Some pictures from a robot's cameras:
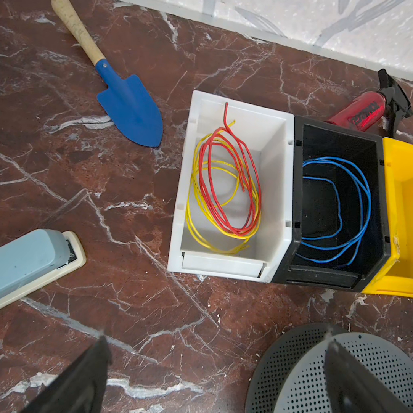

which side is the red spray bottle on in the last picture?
Right.
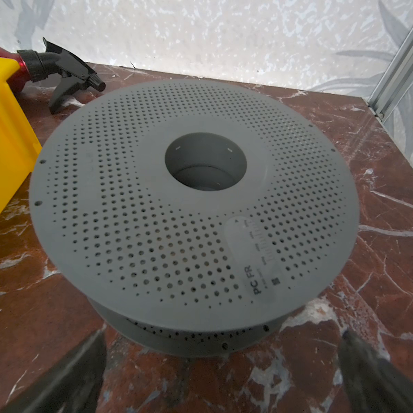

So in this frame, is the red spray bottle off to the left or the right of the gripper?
Left.
